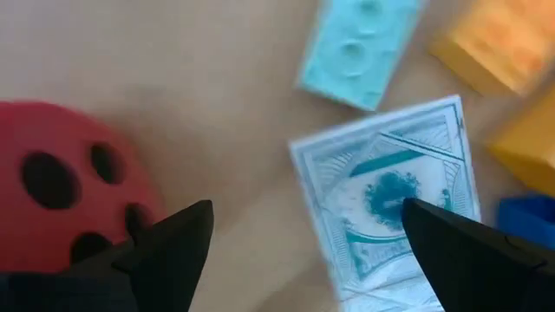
left/right + up/down from the tool axis to the red die
A) left: 0.08 metres and up: 0.02 metres B) right: 0.08 metres and up: 0.02 metres
A

I need to line up with the white card. How far sideways?
A) left: 0.04 metres B) right: 0.04 metres
B

